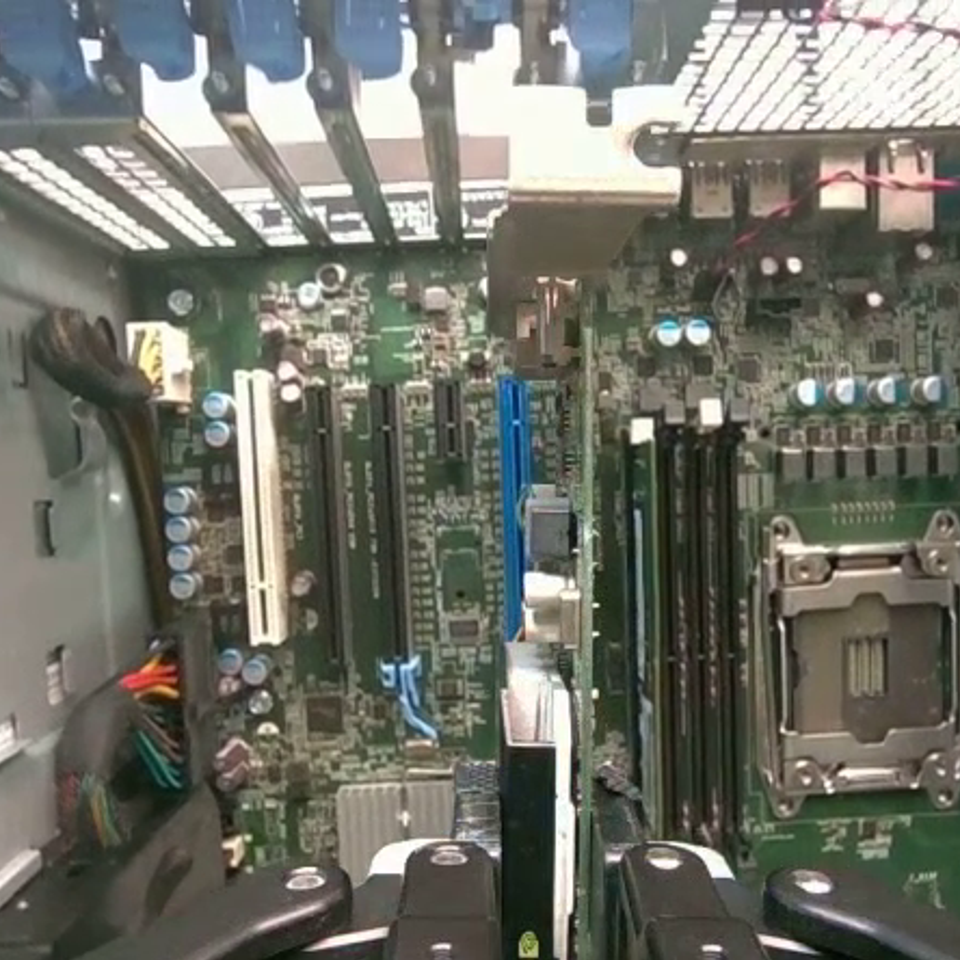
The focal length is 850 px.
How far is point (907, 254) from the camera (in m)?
0.276
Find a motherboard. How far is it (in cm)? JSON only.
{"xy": [822, 452], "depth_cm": 27.4}
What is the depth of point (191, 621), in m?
0.269
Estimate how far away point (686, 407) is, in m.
0.270
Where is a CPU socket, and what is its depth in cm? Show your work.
Pixel: (865, 708)
Edge pixels: (862, 545), (868, 790)
Apparent size = √((868 - 862)² + (790 - 545)²) = 245 px
True size ≈ 8.3 cm
Depth = focal length · true size / apparent size = 850 · 8.3 / 245 = 28.8 cm
